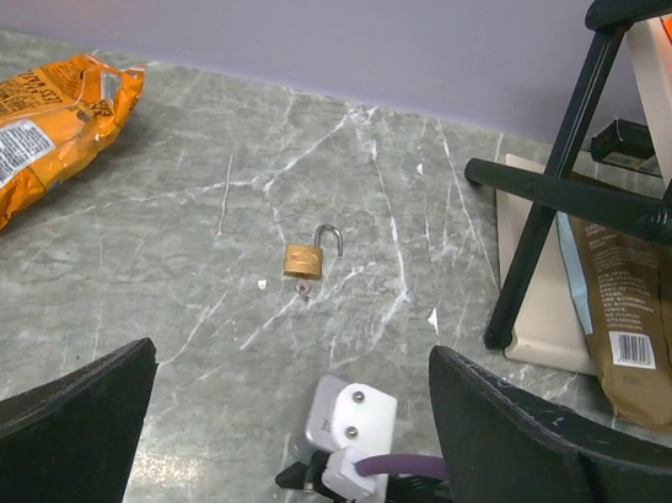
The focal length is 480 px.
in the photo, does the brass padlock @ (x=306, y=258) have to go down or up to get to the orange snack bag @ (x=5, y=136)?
Up.
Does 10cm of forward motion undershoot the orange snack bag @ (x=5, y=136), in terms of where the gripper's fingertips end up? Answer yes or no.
Yes.
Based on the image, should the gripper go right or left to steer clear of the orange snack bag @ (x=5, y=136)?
Right.
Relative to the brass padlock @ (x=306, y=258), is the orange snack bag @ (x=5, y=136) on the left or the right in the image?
Left.
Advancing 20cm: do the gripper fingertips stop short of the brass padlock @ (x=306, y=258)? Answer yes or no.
Yes.
